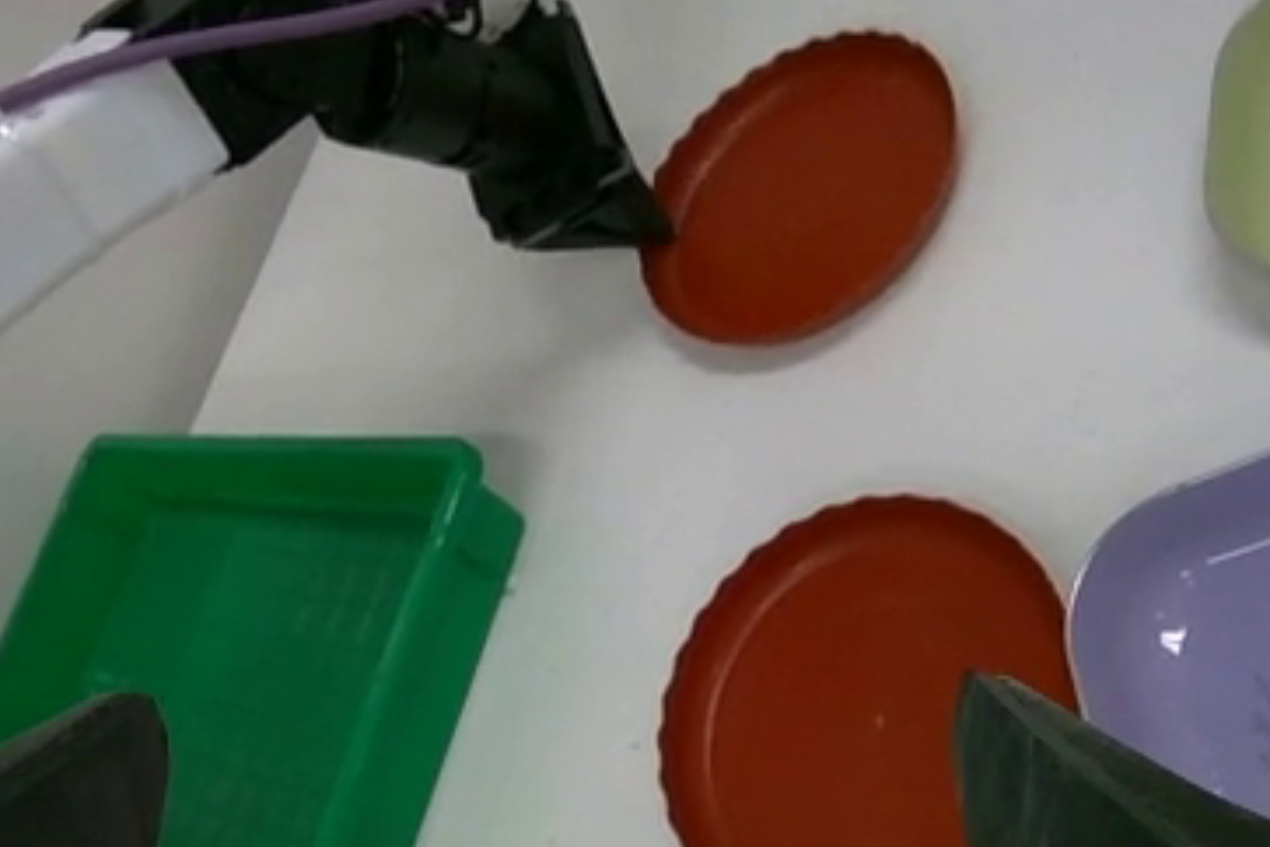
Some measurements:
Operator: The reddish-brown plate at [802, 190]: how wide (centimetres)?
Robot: 17.0 cm
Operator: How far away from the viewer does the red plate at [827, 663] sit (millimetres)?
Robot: 546 mm
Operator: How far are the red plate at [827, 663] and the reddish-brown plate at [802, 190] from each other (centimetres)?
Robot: 24.6 cm
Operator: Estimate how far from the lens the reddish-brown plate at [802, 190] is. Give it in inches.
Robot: 26.2 in
